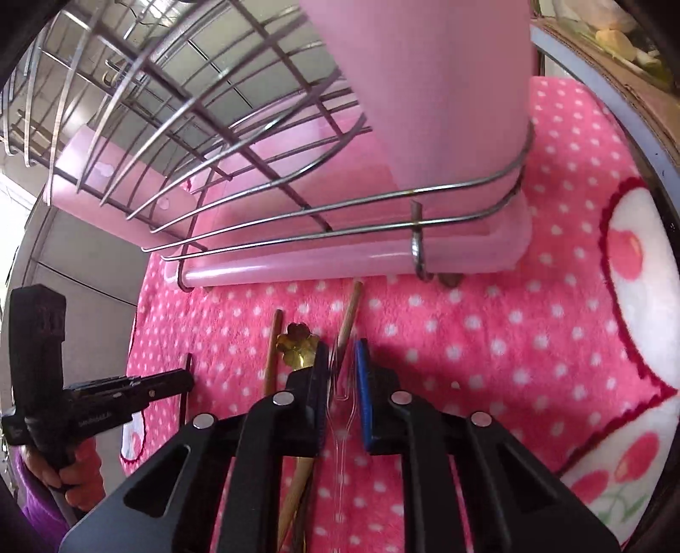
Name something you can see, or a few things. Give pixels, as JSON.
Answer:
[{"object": "clear plastic fork", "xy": [341, 409]}]

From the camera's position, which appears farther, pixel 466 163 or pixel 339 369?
pixel 339 369

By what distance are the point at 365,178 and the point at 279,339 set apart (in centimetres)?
11.4

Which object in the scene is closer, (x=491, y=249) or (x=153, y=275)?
(x=491, y=249)

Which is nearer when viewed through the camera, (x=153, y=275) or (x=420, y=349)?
(x=420, y=349)

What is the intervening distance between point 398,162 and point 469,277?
0.074 metres

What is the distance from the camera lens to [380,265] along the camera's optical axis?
0.360 ft

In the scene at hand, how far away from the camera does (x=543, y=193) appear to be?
110mm

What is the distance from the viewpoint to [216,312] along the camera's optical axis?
0.193 m

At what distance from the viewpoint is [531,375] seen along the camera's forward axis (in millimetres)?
89

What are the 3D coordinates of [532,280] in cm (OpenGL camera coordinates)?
(9.4, 0.0, -10.4)

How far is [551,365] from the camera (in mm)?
86

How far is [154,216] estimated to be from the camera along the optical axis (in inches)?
5.80

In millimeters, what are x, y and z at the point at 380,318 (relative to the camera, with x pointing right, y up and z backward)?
(20, -20, -134)

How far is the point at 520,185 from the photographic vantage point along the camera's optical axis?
0.078 metres

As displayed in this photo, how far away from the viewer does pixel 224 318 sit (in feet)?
0.612

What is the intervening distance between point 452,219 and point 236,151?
76 mm

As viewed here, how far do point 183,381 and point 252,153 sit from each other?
184 millimetres
